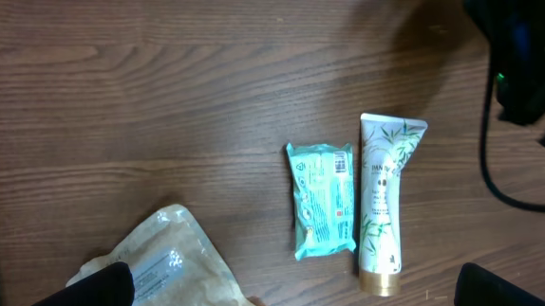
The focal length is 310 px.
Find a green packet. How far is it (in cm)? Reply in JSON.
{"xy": [320, 161], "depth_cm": 34.6}
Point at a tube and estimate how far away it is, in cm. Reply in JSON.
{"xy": [392, 134], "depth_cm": 35.9}
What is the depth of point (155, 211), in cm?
33.6
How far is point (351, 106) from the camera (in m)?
0.379
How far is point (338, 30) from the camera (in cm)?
37.3
